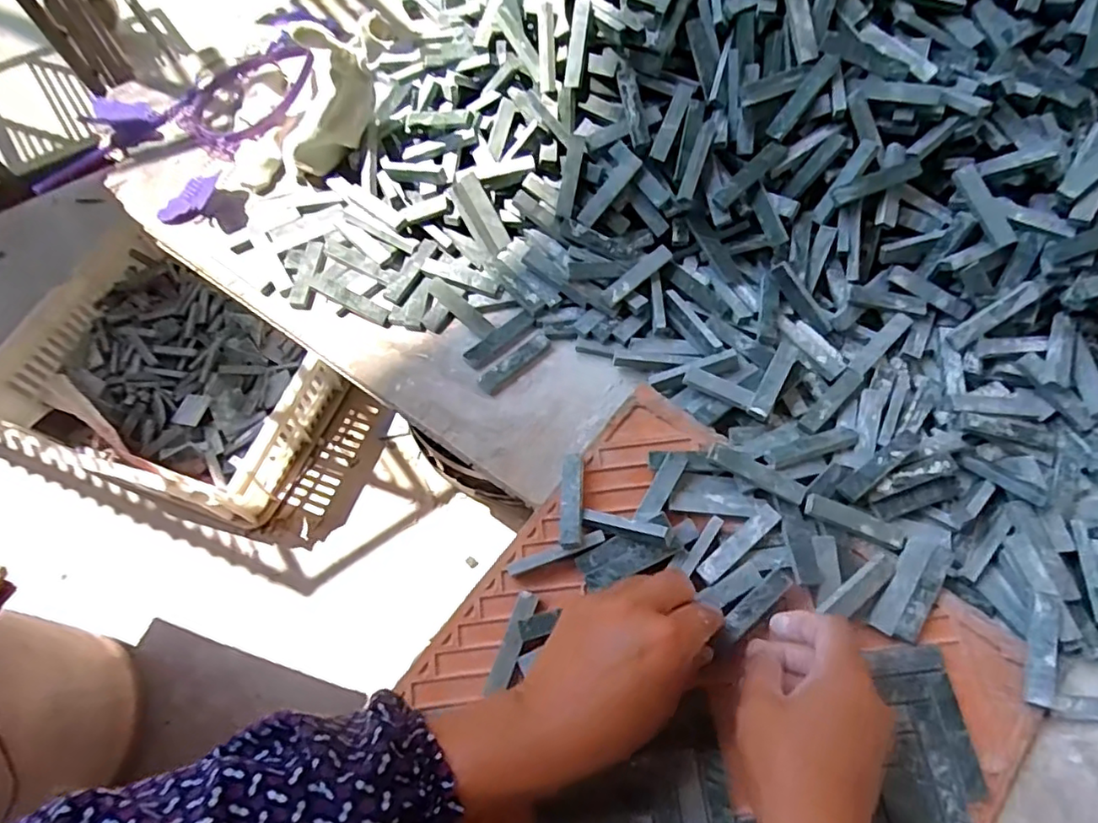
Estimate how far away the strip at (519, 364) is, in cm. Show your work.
Edge pixels: (481, 389), (548, 338)
Physical size ≈ 6.2 cm
Apparent size = √((548 − 481)² + (389 − 338)²) = 84 px
Focal length ≈ 600 px
Depth = focal length × physical size ÷ apparent size = 600 × 6.2 ÷ 84 = 44.3 cm
